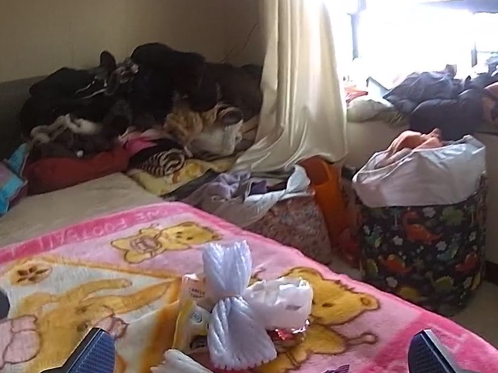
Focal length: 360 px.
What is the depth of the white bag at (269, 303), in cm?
37.1
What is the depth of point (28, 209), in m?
1.126
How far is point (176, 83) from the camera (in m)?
1.690
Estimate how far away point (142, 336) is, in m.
0.394
